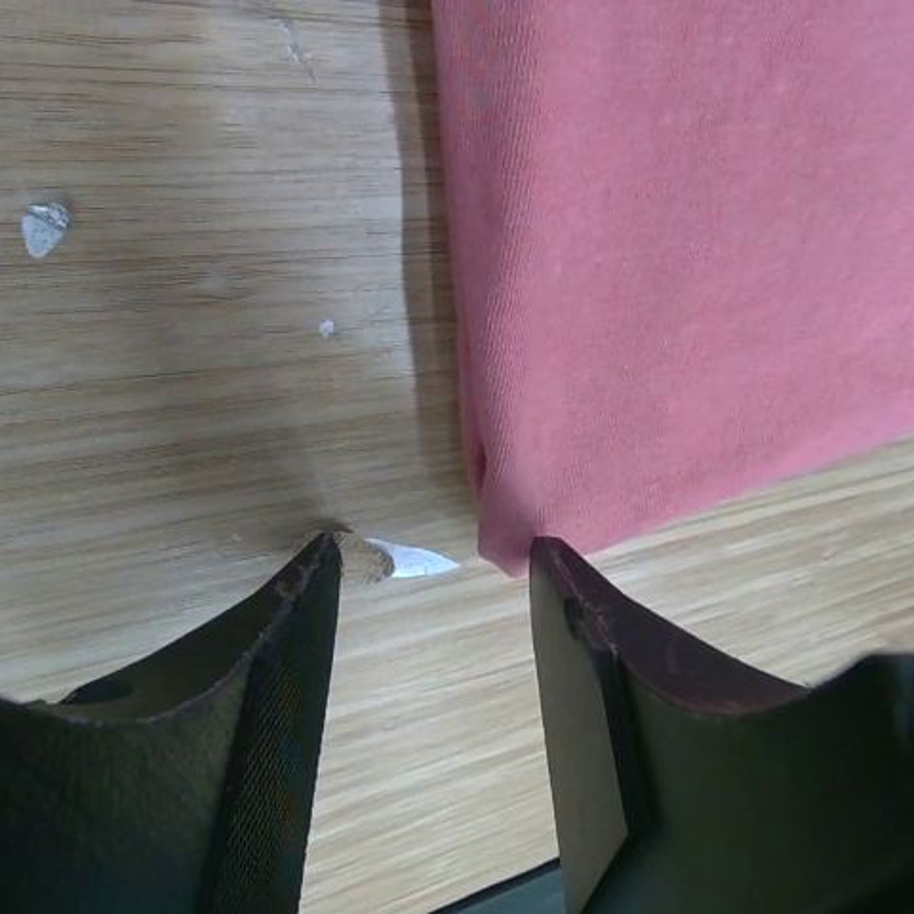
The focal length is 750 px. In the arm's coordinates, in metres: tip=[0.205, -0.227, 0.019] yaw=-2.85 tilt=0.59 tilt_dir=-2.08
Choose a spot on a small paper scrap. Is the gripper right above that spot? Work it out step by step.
Small paper scrap: pixel (46, 219)
Spot straight below the gripper: (418, 526)
Gap right in the picture ≈ -0.056 m
Gap up in the picture ≈ 0.067 m
Picture right, in the arm's axes = (cos(yaw), sin(yaw)) = (cos(-2.85), sin(-2.85)) = (-0.958, -0.287)
Picture up, in the arm's axes = (-sin(yaw), cos(yaw)) = (0.287, -0.958)
Move = gap right × picture right + gap up × picture up = -0.056 × (-0.958, -0.287) + 0.067 × (0.287, -0.958) = (0.073, -0.048) m
Goal = tip + move = (0.205, -0.227) + (0.073, -0.048) = (0.278, -0.275) m
Distance to move = √(0.073² + (-0.048)²) = 0.087 m
Lined up (within 0.02 m)? 0.087 ≥ 0.02, so no
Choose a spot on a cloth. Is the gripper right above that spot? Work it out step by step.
Cloth: pixel (756, 233)
Spot straight below the gripper: (418, 526)
Gap right in the picture ≈ 0.063 m
Gap up in the picture ≈ 0.058 m
Picture right, in the arm's axes = (cos(yaw), sin(yaw)) = (cos(-2.85), sin(-2.85)) = (-0.958, -0.287)
Picture up, in the arm's axes = (-sin(yaw), cos(yaw)) = (0.287, -0.958)
Move = gap right × picture right + gap up × picture up = 0.063 × (-0.958, -0.287) + 0.058 × (0.287, -0.958) = (-0.044, -0.074) m
Goal = tip + move = (0.205, -0.227) + (-0.044, -0.074) = (0.161, -0.301) m
Distance to move = √((-0.044)² + (-0.074)²) = 0.086 m
Lined up (within 0.02 m)? 0.086 ≥ 0.02, so no
